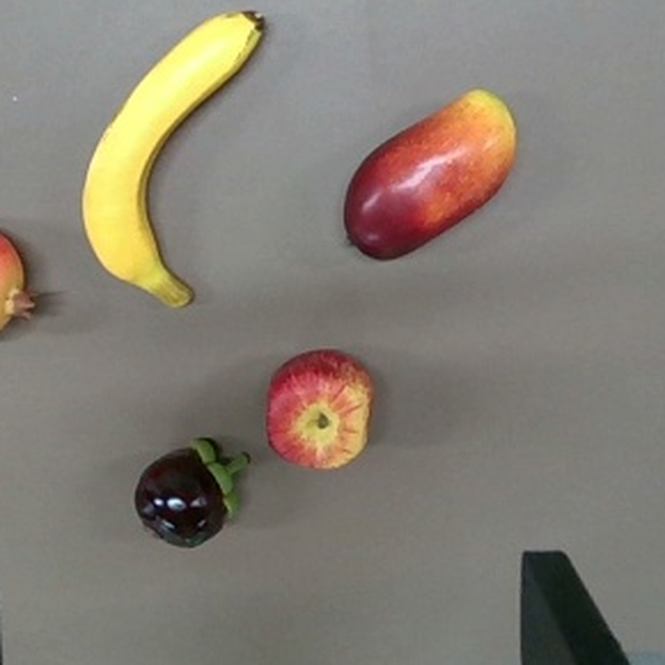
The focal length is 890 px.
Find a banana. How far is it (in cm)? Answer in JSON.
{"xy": [214, 51], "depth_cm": 52.1}
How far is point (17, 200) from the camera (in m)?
0.573
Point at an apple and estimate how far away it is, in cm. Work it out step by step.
Pixel: (322, 390)
Endpoints: (319, 349), (319, 468)
Size in pixels = 468 - 349 = 119 px
Physical size ~ 7.2 cm
Depth = focal length * physical size / size in pixels = 890 * 7.2 / 119 = 53.8 cm
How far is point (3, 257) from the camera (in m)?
0.539
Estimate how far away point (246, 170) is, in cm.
56.7
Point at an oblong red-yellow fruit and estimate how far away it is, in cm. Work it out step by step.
Pixel: (429, 177)
Endpoints: (347, 226), (514, 126)
Size in pixels = sqrt((514 - 347)**2 + (226 - 126)**2) = 195 px
Physical size ~ 11.4 cm
Depth = focal length * physical size / size in pixels = 890 * 11.4 / 195 = 52.0 cm
